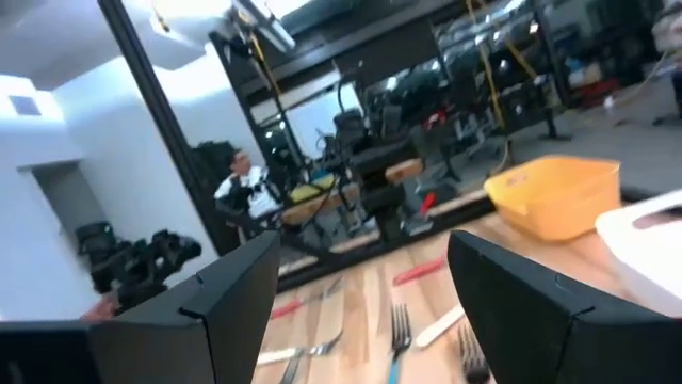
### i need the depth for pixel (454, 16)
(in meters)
Around 4.00 m

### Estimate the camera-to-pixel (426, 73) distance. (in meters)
Around 4.11 m

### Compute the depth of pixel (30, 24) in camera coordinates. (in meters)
Around 2.99 m

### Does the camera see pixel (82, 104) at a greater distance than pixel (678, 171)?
Yes

